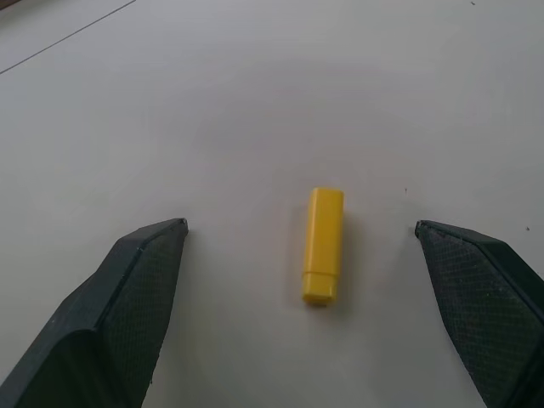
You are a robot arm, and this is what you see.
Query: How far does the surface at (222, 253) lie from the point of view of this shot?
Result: Approx. 9.8 cm
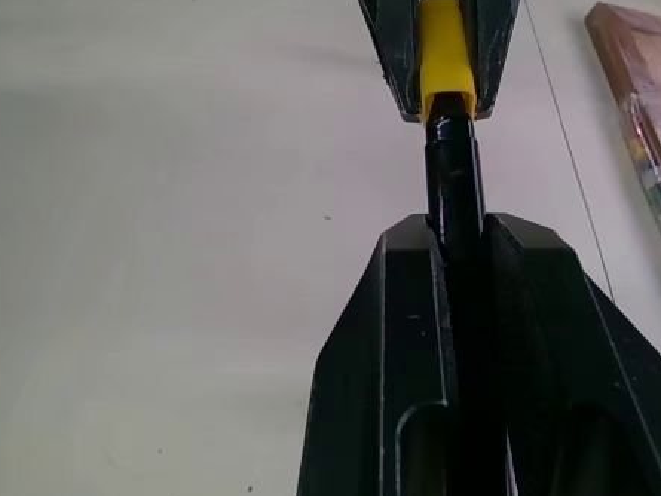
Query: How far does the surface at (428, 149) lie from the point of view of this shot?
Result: Approx. 9.9 cm
